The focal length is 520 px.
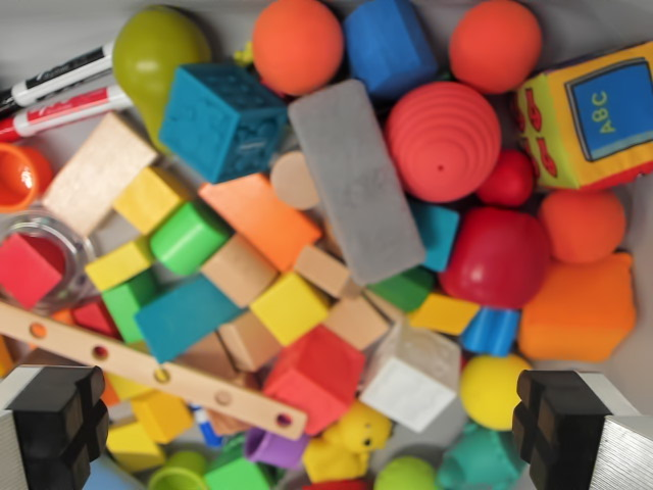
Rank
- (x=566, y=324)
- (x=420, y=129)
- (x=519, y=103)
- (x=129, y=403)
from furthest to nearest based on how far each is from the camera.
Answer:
(x=129, y=403)
(x=566, y=324)
(x=519, y=103)
(x=420, y=129)

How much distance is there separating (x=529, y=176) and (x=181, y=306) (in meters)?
0.275

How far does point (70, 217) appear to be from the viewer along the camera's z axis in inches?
15.61

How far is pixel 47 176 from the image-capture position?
15.51 inches

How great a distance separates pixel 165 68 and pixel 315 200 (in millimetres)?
129

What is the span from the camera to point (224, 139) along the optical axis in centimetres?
31.9

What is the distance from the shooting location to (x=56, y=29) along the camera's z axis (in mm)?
381

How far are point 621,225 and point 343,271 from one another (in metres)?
0.204

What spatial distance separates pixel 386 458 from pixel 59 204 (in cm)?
34.9

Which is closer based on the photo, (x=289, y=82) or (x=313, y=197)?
(x=289, y=82)

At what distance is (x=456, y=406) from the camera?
1.505ft

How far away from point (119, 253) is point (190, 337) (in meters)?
0.083

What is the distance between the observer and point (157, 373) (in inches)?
15.95

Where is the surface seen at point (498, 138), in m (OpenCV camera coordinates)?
(0.107, -0.071, 0.338)

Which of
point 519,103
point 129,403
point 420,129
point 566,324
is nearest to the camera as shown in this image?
point 420,129

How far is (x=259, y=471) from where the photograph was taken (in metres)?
0.444

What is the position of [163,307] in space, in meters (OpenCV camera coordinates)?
(-0.129, 0.046, 0.391)

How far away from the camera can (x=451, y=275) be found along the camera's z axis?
0.371 metres

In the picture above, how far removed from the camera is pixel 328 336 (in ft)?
1.366

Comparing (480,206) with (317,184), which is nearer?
(317,184)

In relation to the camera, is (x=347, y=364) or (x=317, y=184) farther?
(x=347, y=364)

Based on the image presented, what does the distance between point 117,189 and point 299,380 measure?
19.7 centimetres

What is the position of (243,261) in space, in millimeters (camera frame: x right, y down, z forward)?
(-69, 11, 391)
